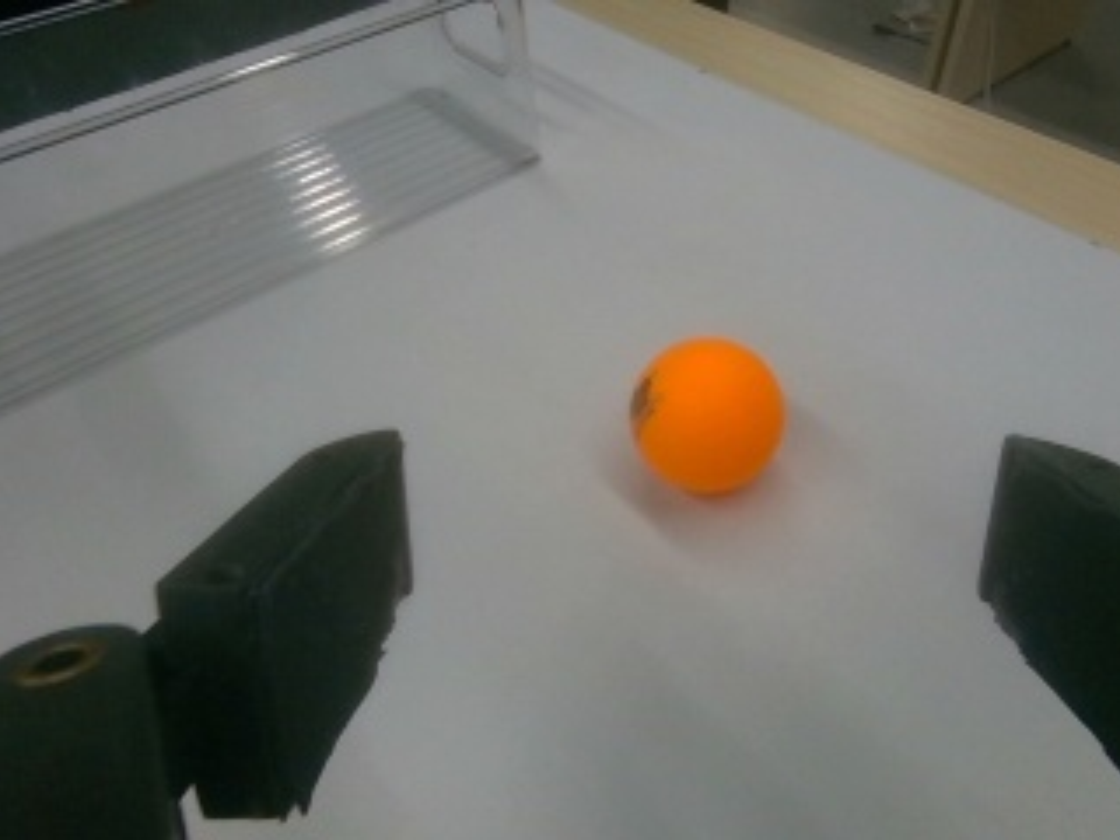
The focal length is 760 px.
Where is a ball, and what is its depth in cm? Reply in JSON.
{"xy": [712, 414], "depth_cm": 18.9}
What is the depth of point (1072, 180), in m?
0.35
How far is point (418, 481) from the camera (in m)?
0.22
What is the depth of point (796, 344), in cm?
25.1
